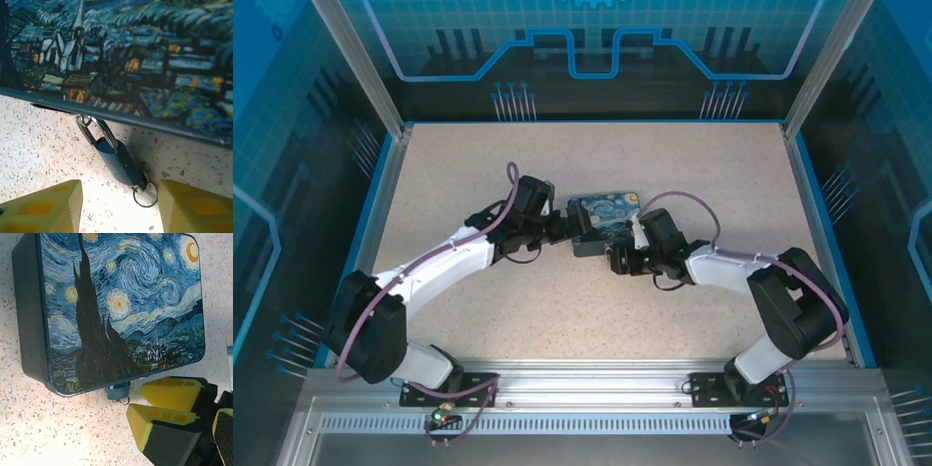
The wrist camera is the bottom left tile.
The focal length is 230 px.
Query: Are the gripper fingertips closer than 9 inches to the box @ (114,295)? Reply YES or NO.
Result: YES
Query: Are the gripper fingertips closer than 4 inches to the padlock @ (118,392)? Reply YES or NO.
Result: NO
